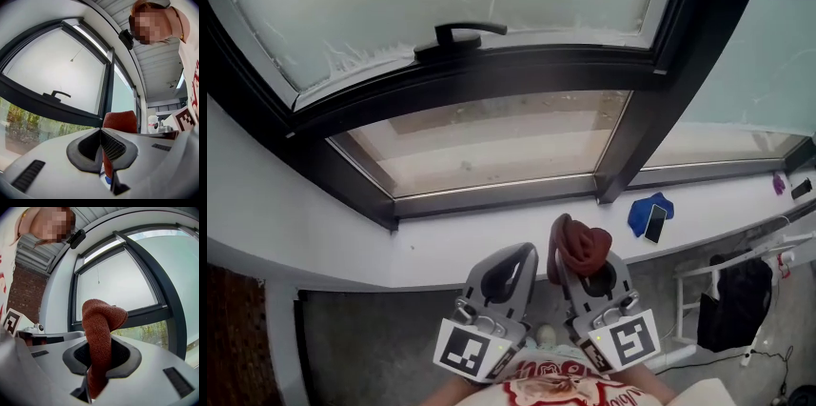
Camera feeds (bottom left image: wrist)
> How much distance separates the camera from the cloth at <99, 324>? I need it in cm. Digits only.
7
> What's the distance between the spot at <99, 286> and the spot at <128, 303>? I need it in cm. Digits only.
36
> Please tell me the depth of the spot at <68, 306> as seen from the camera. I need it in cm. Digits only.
71
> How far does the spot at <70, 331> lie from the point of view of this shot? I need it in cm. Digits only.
61
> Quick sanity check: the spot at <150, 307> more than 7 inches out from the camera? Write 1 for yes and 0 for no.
1
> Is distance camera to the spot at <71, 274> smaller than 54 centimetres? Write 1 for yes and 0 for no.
0
